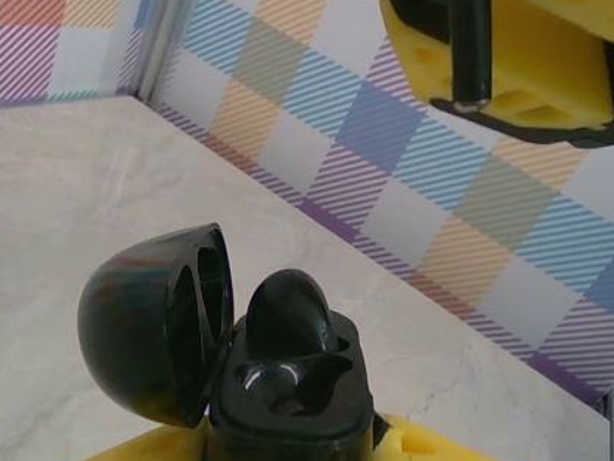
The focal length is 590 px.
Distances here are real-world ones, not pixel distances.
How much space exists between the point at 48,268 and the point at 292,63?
1.457 ft

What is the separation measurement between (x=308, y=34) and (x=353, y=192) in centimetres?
21.0

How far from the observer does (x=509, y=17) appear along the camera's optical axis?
0.108 meters

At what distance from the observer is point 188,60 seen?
0.835 m

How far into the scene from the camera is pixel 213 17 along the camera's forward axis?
799mm

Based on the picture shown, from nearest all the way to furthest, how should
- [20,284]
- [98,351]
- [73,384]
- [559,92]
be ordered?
[98,351], [559,92], [73,384], [20,284]

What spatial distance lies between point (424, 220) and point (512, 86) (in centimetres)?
63.9

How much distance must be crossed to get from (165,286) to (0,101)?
2.295 ft

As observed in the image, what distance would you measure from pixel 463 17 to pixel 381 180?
0.674m

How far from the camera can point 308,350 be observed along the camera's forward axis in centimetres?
8.0

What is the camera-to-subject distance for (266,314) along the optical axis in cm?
8.3

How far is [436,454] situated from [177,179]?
614 mm

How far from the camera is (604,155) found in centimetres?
63.8

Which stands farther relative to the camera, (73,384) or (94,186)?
(94,186)

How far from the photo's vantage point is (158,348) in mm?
65

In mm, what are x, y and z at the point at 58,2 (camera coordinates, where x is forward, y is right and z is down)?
(656, -285, -262)

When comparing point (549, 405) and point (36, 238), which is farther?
point (549, 405)

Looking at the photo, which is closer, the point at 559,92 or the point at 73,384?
the point at 559,92

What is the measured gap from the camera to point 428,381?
545mm

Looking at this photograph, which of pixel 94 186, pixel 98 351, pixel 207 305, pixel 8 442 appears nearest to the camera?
pixel 98 351

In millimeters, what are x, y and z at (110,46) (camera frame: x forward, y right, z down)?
(772, -263, -246)

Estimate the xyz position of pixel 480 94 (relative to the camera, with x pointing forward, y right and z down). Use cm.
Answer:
(8.6, 2.5, -2.0)

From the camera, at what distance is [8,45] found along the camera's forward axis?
62.8 centimetres
